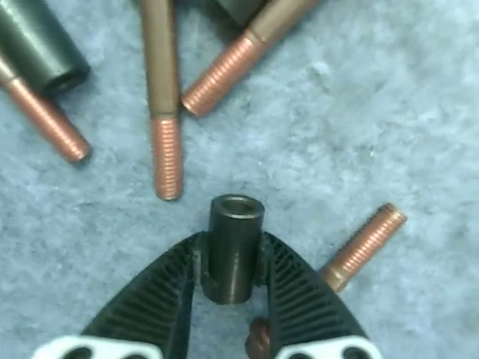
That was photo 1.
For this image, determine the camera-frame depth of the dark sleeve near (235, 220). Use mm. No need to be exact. ~101 mm
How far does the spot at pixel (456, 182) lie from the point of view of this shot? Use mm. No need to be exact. ~112 mm
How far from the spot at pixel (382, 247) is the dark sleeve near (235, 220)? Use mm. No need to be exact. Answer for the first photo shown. ~57 mm
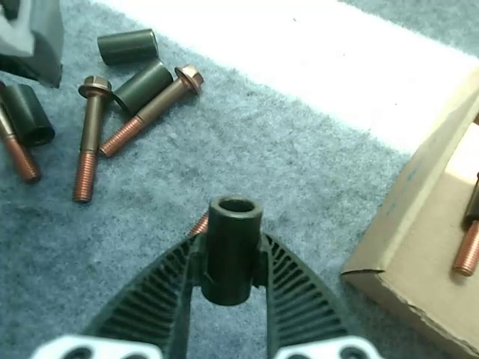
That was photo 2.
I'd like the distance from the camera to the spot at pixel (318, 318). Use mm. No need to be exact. ~85 mm
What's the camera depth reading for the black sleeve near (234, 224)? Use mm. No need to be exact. ~112 mm
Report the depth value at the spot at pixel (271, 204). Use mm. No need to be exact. ~196 mm
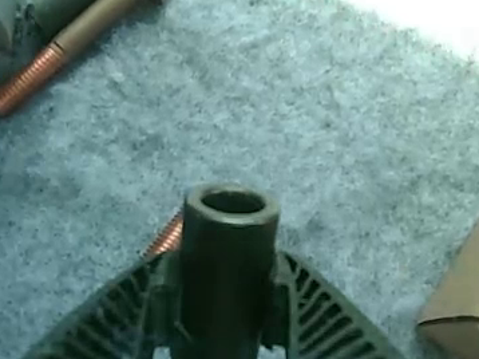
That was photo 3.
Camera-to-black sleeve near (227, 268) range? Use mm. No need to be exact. ~115 mm
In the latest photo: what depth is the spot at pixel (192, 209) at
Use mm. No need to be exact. ~117 mm
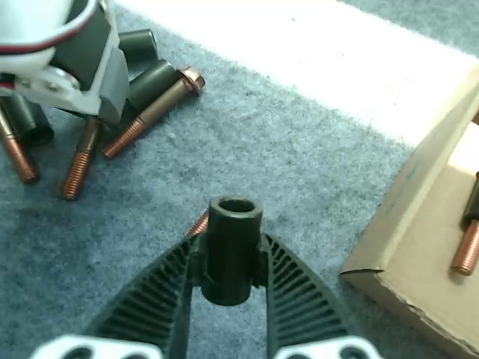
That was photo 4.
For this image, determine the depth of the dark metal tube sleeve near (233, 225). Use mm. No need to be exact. ~112 mm
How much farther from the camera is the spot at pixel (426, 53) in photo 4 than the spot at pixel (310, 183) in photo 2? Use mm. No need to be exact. 35 mm
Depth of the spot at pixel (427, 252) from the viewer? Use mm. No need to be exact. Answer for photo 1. ~121 mm
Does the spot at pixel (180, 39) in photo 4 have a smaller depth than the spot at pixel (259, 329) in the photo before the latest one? No
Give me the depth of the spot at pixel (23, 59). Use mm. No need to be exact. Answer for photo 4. ~107 mm
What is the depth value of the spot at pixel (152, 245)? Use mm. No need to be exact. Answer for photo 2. ~186 mm
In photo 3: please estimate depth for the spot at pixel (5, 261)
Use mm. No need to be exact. ~189 mm
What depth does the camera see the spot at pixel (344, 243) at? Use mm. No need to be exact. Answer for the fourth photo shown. ~190 mm
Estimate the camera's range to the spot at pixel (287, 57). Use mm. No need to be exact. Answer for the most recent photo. ~229 mm
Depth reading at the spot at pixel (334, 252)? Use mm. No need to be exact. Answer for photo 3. ~191 mm
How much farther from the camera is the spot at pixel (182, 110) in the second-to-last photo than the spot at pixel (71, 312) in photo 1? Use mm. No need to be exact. 66 mm
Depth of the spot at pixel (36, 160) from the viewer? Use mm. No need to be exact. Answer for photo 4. ~199 mm
